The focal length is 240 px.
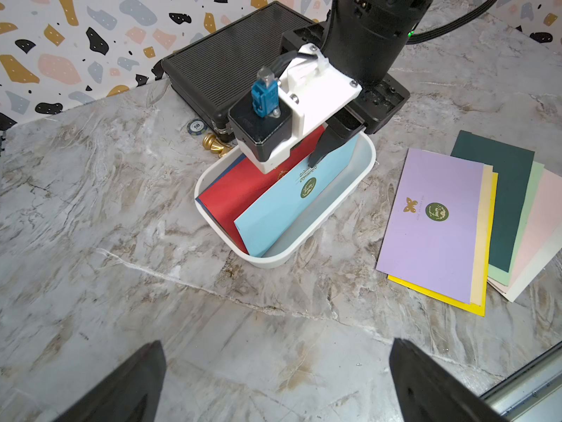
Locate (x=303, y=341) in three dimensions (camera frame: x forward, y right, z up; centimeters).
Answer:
(28.4, 2.7, -15.0)

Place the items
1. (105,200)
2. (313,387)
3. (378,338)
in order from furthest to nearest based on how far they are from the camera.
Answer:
1. (105,200)
2. (378,338)
3. (313,387)

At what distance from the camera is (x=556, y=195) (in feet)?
1.19

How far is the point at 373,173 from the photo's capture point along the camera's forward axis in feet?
1.29

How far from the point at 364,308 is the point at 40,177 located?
562 millimetres

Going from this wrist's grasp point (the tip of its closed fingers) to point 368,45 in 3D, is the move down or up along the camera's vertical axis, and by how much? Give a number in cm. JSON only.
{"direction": "up", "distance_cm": 14.9}

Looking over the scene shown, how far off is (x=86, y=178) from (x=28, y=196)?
94 millimetres

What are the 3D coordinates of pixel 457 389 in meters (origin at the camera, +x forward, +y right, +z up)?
(0.066, 0.050, -0.047)

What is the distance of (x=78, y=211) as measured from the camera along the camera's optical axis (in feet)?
1.23

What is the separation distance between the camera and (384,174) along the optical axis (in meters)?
0.39

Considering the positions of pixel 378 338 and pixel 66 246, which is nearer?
pixel 378 338

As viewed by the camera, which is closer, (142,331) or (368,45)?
(368,45)

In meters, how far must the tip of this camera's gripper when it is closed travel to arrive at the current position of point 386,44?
0.17

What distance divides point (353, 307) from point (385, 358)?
0.199ft

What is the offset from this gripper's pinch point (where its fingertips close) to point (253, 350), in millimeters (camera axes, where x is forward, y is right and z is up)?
(188, -32, -105)

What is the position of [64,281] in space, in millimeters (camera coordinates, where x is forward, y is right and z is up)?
(324, -304, -92)

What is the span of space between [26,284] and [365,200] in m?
0.50

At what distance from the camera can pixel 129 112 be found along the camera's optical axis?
0.47m

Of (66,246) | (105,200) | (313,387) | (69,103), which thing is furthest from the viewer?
(69,103)

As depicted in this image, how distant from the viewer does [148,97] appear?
1.606 feet

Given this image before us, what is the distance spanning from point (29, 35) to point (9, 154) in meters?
0.20

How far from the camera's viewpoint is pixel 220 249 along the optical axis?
1.112ft

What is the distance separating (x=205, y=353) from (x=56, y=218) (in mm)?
316

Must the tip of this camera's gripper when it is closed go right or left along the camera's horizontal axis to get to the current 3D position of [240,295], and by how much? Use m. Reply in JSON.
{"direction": "left", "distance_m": 0.052}

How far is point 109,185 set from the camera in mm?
395

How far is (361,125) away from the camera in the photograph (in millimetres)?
181

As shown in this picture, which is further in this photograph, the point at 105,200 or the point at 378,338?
the point at 105,200
